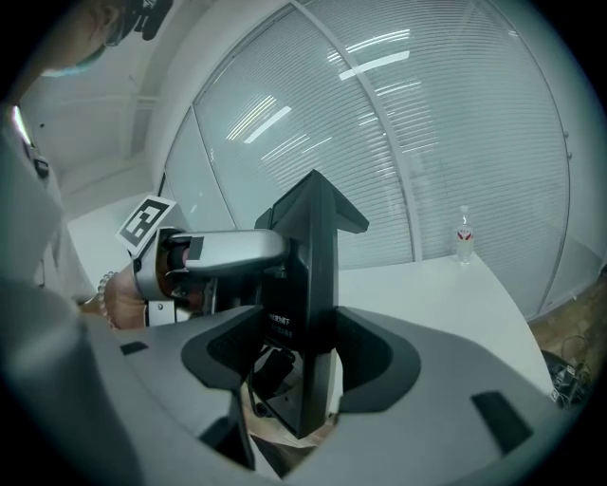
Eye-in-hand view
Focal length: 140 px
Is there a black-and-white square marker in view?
Yes, on the left

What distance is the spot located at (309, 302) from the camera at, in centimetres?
About 9.6 centimeters.

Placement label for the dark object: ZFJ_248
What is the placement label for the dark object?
The placement label for the dark object is ZFJ_248.

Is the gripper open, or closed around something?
Closed around a dark object

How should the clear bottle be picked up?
Gently, around its middle, keeping it upright

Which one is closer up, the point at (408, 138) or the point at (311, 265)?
The point at (311, 265).

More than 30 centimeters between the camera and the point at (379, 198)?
Yes.

